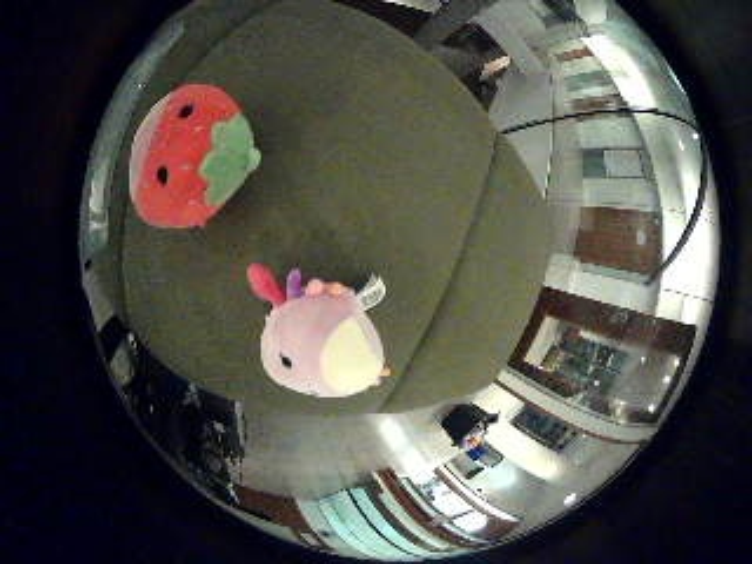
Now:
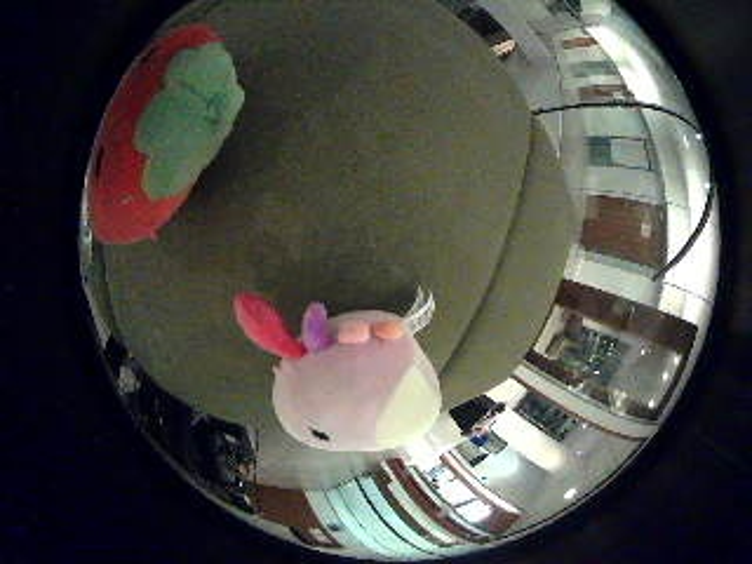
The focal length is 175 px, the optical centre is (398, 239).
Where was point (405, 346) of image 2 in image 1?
[347, 302]
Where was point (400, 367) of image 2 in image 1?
[342, 314]
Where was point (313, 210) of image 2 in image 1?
[300, 217]
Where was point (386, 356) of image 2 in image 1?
[333, 304]
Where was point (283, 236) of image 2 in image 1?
[280, 233]
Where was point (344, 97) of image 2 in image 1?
[321, 139]
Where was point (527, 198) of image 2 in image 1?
[487, 207]
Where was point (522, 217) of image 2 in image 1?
[482, 223]
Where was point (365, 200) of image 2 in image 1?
[335, 211]
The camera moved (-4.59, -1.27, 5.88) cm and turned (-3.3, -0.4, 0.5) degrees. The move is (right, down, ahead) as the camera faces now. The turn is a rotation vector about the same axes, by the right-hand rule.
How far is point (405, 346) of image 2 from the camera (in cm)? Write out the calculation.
Match in image 1: (347, 302)
Lens distortion: too large to triangulate
Depth ≈ 9.0 cm
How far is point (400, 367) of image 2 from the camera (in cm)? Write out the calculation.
Match in image 1: (342, 314)
Lens distortion: too large to triangulate
Depth ≈ 8.0 cm
